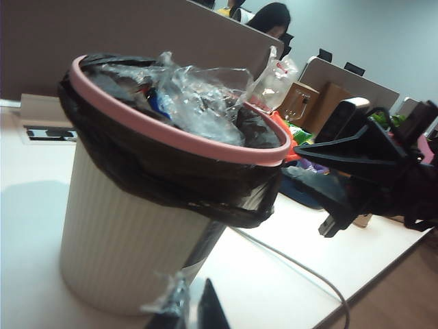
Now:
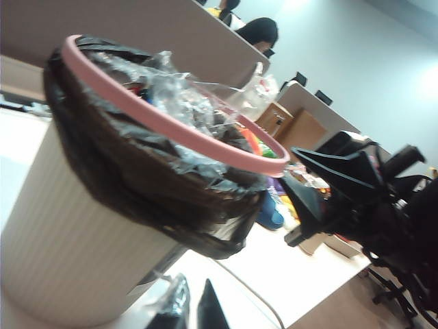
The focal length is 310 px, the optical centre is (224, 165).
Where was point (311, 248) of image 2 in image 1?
[363, 220]
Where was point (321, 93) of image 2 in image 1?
[351, 65]
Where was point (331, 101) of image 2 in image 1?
[364, 71]
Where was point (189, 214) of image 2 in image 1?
[209, 189]
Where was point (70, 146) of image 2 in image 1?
[93, 147]
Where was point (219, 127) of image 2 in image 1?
[230, 110]
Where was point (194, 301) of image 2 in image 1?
[246, 283]
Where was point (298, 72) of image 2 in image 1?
[320, 49]
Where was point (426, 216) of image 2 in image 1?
out of view
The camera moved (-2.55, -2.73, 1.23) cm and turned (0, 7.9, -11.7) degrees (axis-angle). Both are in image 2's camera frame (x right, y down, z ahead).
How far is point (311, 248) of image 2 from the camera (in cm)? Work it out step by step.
Match in image 1: (363, 220)
Lens distortion: small
Without the rotation = (363, 220) rotated by (0, -7.9, 11.7) degrees = (302, 239)
Disparity in x = 302 - 311 = -9 px, too small to triangulate
Depth ~ 93.3 cm
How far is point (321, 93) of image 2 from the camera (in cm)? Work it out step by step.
Match in image 1: (351, 65)
Lens distortion: small
Without the rotation = (351, 65) rotated by (0, -7.9, 11.7) degrees = (320, 92)
Disparity in x = 320 - 321 = -1 px, too small to triangulate
Depth ~ 504.2 cm
